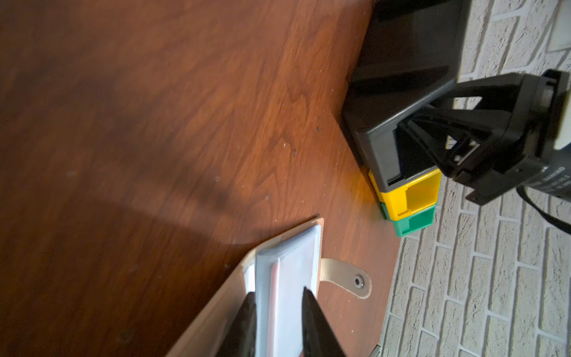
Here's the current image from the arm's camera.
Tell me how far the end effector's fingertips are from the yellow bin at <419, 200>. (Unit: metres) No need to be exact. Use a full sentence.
The gap from the gripper tips to the yellow bin at <419, 200> is around 0.31 meters.
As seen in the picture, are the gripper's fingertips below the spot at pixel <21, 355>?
No.
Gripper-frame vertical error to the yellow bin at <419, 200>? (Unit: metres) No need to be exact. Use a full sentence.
The gripper's vertical error to the yellow bin at <419, 200>, expressed in its own frame, is 0.08 meters down.
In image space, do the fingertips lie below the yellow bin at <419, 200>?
Yes.
